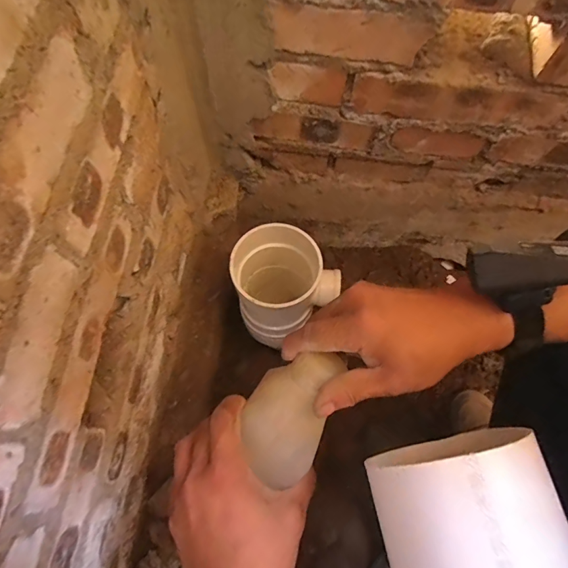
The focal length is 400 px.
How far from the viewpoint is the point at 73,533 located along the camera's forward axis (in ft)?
1.07

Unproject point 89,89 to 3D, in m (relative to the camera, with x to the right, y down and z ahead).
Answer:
(-0.133, -0.133, 0.274)

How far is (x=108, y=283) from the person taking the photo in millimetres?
345

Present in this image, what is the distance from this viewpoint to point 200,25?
398mm

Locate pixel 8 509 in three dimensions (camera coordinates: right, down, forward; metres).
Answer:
(-0.164, 0.134, 0.238)

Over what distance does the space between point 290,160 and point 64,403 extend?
0.42 meters

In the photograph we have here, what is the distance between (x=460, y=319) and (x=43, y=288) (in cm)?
28.3

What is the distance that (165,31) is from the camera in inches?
15.07

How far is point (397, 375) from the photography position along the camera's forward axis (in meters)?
0.29

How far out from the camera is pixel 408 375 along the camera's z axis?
11.28 inches

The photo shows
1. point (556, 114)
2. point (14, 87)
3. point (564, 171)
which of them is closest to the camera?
point (14, 87)

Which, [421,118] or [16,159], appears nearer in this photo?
[16,159]

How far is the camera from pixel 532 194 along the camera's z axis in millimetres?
583

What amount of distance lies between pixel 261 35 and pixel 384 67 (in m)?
0.13

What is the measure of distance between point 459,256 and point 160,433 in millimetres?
581

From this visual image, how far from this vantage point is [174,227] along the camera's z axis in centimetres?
50.3

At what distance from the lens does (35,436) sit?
257mm

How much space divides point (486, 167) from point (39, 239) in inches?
21.11

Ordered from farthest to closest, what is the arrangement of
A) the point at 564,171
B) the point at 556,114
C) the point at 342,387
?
the point at 564,171 > the point at 556,114 > the point at 342,387

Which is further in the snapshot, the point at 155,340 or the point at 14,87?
the point at 155,340

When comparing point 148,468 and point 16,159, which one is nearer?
point 16,159

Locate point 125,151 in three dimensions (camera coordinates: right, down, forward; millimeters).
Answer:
(-137, -114, 346)

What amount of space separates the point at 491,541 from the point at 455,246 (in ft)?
1.87
